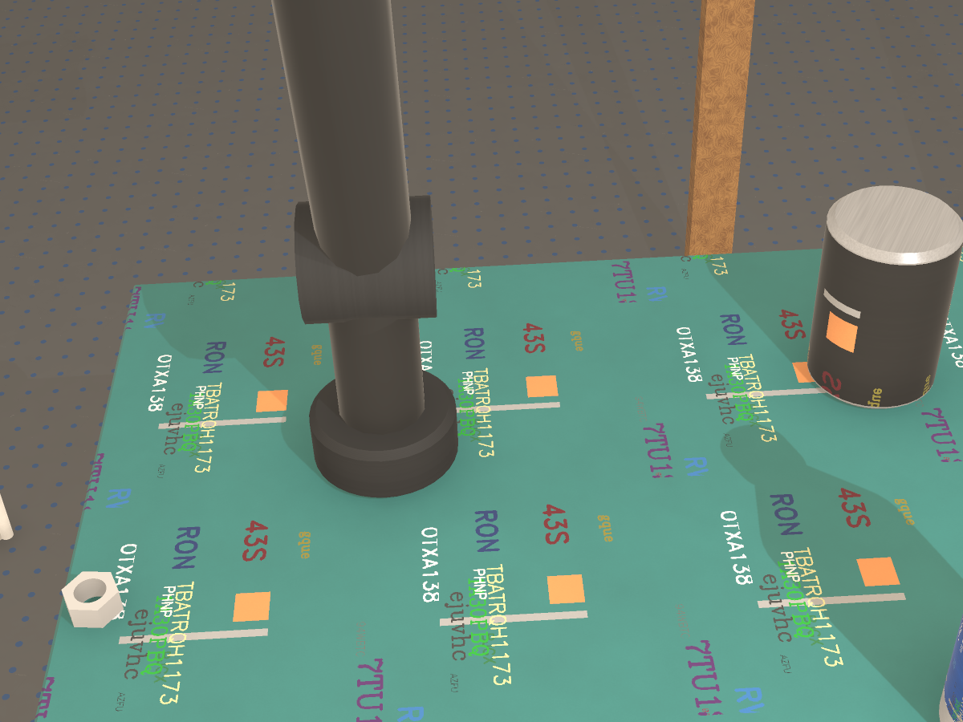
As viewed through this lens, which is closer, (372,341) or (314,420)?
(372,341)

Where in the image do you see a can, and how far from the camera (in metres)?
(883,295), 0.801 metres

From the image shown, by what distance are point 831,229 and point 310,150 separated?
12.19 inches

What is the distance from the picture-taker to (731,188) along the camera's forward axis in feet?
6.603

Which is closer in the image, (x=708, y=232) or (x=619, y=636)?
(x=619, y=636)

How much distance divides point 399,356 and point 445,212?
5.525ft

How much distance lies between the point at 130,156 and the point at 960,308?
1941mm

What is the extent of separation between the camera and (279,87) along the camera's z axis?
109.47 inches

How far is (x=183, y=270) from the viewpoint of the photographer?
233.5cm

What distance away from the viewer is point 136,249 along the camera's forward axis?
7.820 feet

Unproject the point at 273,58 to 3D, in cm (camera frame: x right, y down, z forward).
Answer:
(-40.4, -58.7, 287.2)

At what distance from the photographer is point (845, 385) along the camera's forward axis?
0.849 metres

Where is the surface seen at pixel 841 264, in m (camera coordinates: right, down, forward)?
(0.196, -0.053, 0.808)

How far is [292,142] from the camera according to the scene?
2626mm

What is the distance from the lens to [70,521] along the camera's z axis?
191.4cm

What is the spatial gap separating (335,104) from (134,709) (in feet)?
1.003

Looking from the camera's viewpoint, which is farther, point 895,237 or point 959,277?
point 959,277

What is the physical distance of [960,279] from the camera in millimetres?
949
